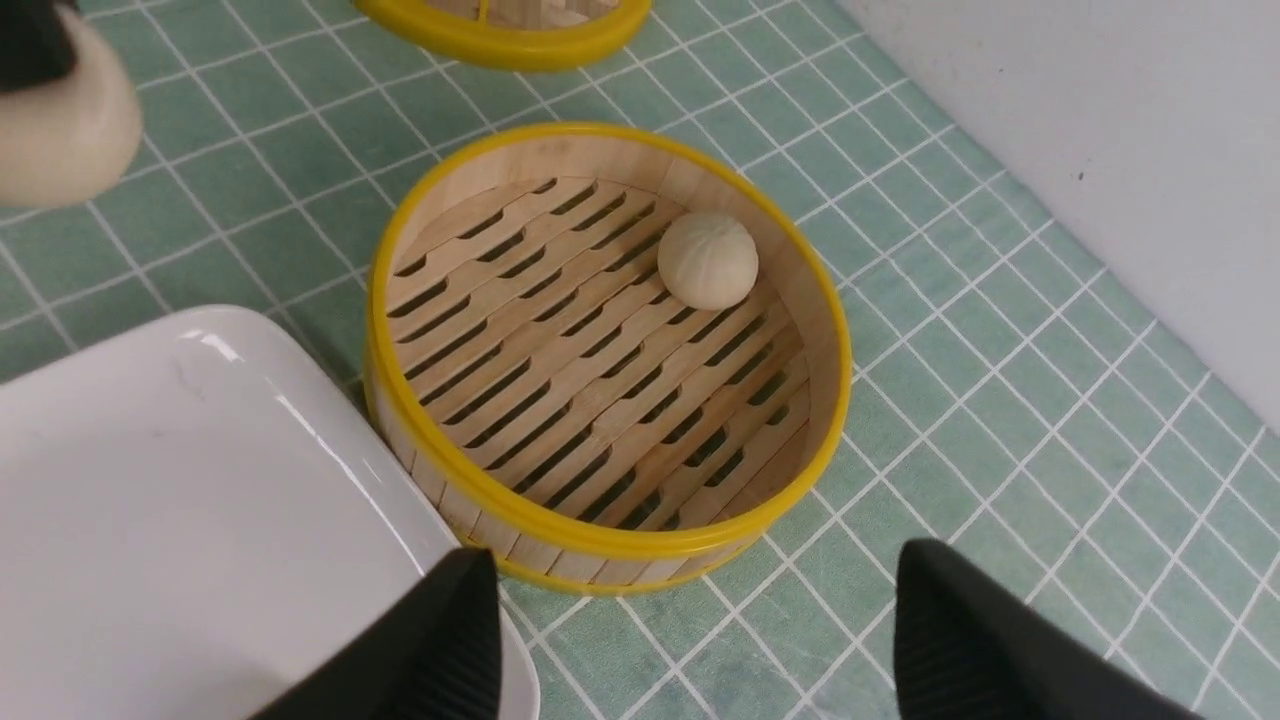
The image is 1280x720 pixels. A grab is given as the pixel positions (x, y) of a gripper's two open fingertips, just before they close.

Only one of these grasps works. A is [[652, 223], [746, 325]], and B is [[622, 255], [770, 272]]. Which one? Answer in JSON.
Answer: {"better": "A", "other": "blocked"}

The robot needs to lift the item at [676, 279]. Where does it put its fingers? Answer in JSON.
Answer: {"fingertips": [[640, 237], [759, 310]]}

